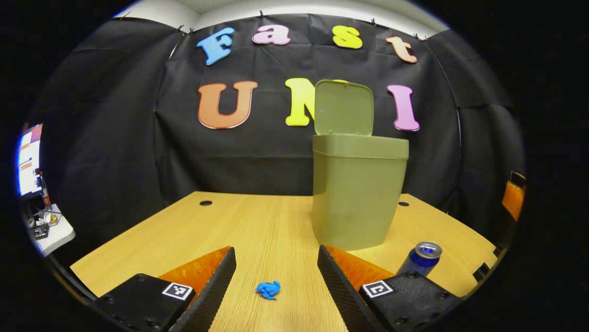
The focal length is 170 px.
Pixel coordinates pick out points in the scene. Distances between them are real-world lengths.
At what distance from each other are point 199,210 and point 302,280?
41.5cm

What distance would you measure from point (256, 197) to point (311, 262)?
0.425 meters

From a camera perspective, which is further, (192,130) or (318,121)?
(192,130)

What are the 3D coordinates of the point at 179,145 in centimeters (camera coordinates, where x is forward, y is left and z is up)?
(67.3, 53.9, 12.2)

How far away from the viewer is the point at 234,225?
40.7 cm

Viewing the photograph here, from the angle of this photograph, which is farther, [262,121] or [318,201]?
[262,121]

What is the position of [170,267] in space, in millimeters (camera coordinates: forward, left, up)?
(199, 227, -211)

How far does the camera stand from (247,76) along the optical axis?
28.07 inches

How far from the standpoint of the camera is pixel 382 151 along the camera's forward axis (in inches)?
10.80

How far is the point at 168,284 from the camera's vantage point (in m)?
0.051

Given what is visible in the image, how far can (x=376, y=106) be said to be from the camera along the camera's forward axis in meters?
0.730

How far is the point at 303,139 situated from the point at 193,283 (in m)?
0.727

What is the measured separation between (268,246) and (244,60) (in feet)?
3.009

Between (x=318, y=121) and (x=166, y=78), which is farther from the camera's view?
(x=166, y=78)

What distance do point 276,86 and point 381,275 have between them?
837 millimetres

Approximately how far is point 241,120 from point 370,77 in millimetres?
710

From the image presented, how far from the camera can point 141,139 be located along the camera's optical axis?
54.3 cm

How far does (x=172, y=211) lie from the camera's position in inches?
17.21

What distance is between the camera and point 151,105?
56.8cm

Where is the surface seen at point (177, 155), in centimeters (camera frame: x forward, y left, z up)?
(68.9, 56.5, 7.2)

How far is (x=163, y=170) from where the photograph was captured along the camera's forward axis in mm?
662
